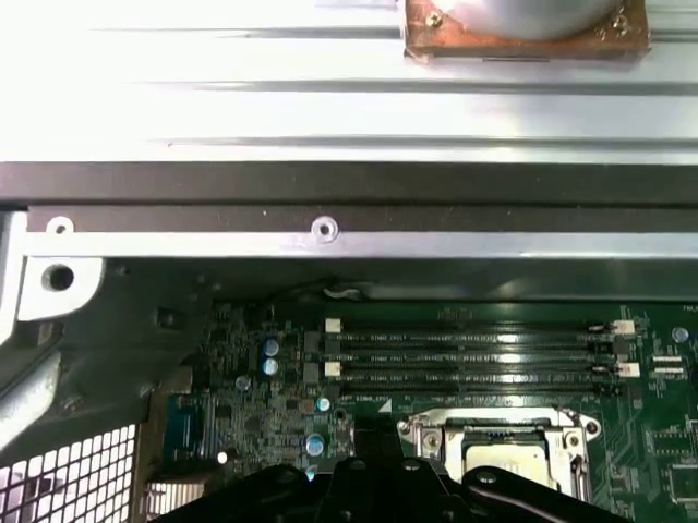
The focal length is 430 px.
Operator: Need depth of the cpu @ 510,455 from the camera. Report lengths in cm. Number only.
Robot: 20.4
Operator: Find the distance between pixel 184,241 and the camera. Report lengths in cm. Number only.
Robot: 8.1
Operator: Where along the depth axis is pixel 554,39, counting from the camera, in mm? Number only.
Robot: 271
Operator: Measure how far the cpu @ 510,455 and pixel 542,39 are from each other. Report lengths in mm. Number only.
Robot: 247
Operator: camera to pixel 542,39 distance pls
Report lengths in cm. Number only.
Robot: 26.9
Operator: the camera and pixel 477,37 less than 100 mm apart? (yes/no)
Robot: No
